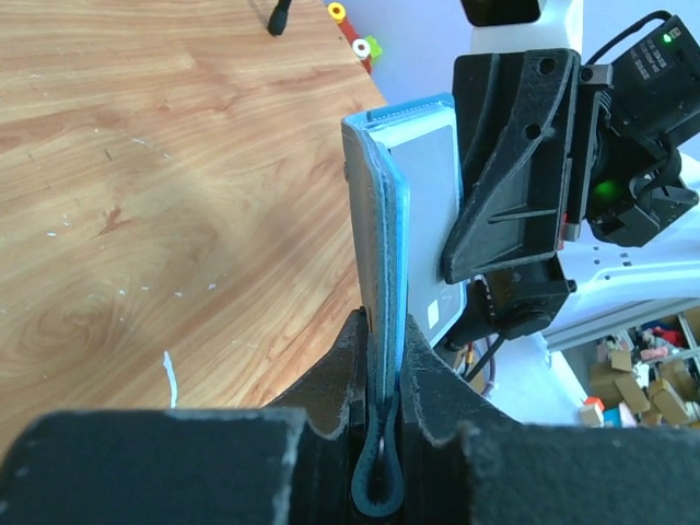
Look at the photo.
measured depth of point <681, 223>: 35.9 cm
range to point <573, 66>: 21.0 cm
depth of point <177, 377>: 28.0 cm
deeper object, point <398, 226> vs point <161, 92>: point <161, 92>
camera depth of point <420, 366>: 9.7 cm
